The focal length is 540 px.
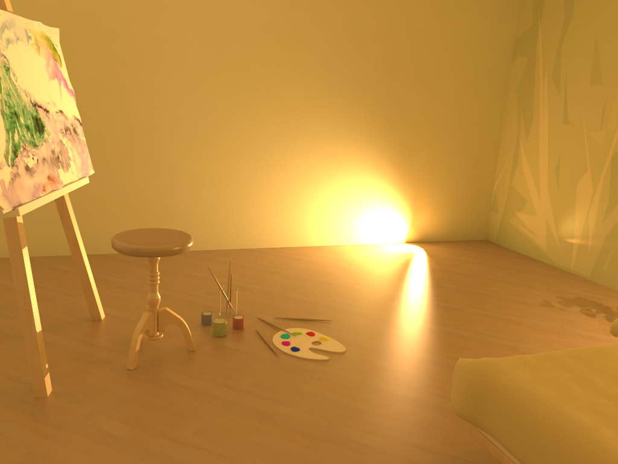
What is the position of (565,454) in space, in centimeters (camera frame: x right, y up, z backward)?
(62, -53, -129)

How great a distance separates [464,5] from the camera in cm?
444

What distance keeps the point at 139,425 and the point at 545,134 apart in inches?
151

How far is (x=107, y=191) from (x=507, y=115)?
344cm

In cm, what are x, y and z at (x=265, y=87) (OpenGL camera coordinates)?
(-33, 108, -403)

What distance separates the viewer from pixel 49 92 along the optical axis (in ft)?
7.88

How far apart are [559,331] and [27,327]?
8.78ft

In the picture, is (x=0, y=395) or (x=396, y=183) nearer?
(x=0, y=395)

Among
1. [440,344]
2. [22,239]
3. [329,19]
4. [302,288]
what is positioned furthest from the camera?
[329,19]

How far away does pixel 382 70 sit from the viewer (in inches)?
170

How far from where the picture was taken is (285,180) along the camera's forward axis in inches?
168

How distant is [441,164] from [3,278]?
349 cm

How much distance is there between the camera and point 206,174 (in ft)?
13.2

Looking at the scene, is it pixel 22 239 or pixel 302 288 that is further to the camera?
pixel 302 288

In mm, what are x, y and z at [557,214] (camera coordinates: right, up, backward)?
(1993, 138, -4284)

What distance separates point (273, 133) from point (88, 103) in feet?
4.34

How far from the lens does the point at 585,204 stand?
4.03 meters

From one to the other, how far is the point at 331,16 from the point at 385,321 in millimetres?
2411

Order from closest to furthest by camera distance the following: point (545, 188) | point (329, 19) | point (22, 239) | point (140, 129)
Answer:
point (22, 239)
point (140, 129)
point (329, 19)
point (545, 188)

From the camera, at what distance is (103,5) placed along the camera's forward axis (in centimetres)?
353

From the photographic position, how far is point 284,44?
4004 mm

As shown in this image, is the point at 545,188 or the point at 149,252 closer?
the point at 149,252

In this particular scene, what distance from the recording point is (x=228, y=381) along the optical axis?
2260 millimetres
